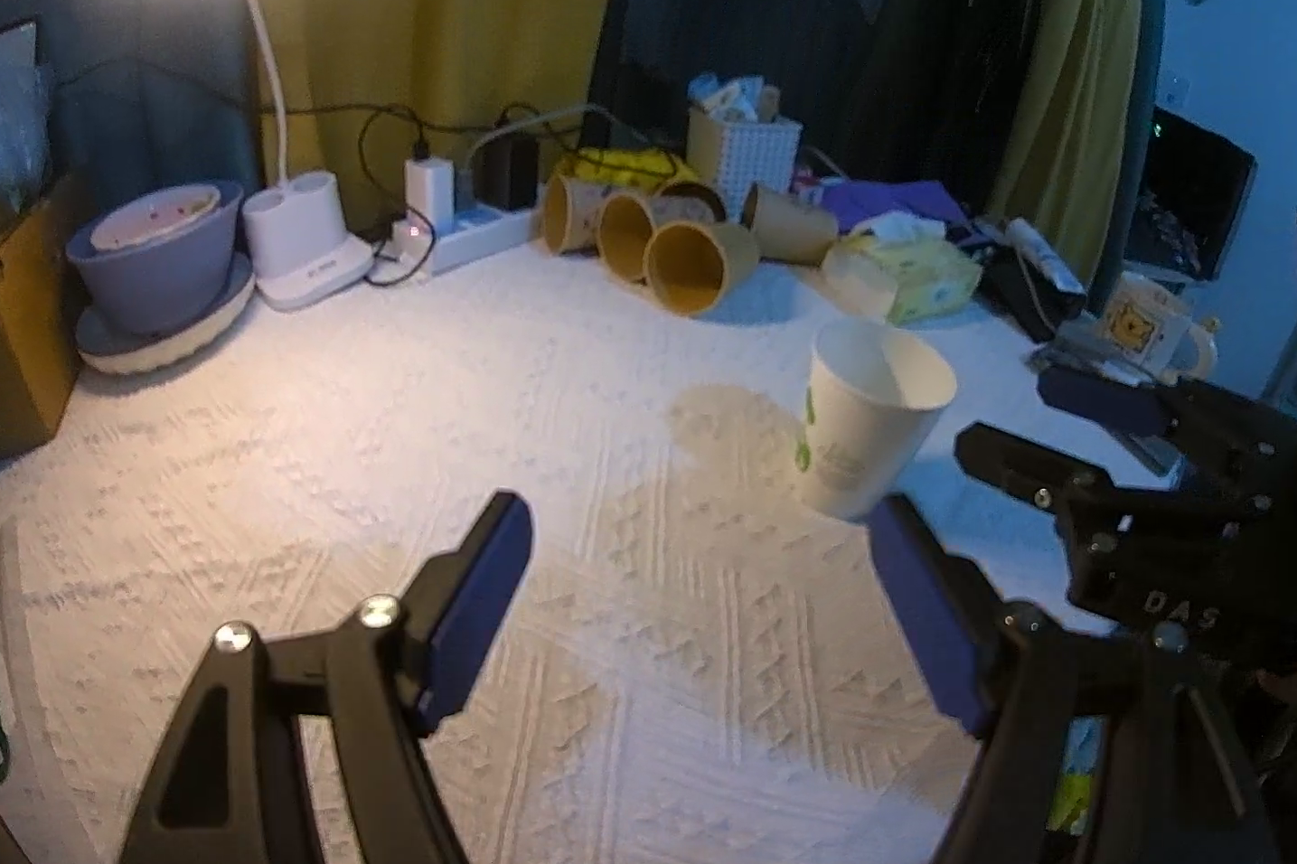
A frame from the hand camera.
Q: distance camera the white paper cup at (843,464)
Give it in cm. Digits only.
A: 24.3
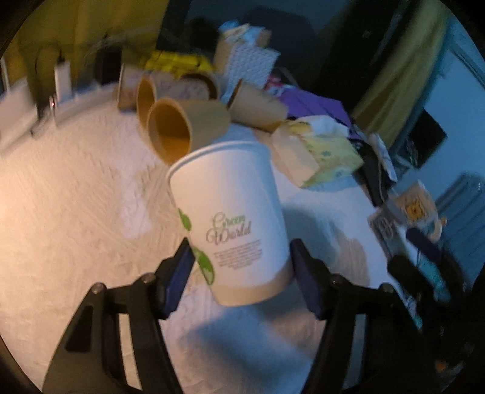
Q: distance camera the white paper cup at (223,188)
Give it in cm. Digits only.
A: 8.9
